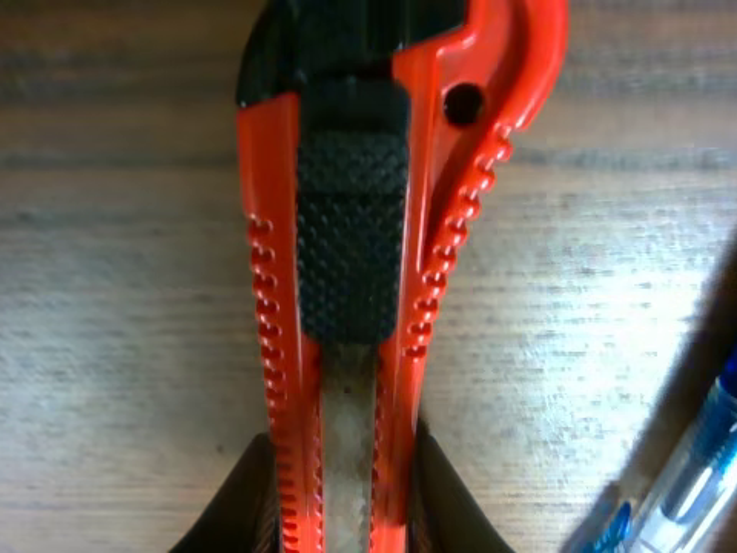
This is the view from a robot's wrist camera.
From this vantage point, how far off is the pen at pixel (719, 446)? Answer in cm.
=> 8.6 cm
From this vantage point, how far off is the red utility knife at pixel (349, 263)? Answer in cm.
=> 6.4 cm
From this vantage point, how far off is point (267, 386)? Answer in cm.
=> 7.5 cm
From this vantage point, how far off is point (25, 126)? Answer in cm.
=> 7.0 cm
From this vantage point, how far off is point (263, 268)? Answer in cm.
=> 6.7 cm
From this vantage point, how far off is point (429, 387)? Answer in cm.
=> 9.0 cm
